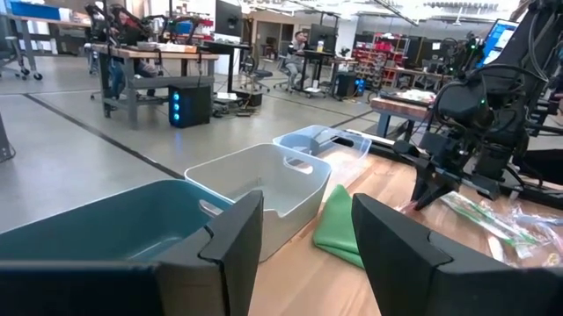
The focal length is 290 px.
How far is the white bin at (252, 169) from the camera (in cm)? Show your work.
Physical span ≈ 15.5 cm
Opposite edges: (238, 151), (305, 224)
Span in pixels = √((305 - 238)² + (224 - 151)²) = 99 px
Distance = focal length · physical span / span in pixels = 290 · 15.5 / 99 = 45.4 cm
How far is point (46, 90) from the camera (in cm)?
426.1
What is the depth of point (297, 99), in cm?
594.1
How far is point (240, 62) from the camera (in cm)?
561.7
